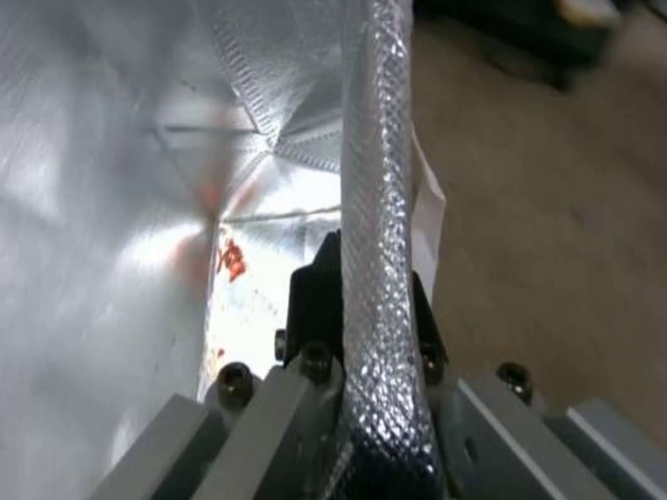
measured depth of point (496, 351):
512 millimeters.
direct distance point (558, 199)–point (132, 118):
628 millimeters.
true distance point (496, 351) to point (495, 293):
69 millimeters.
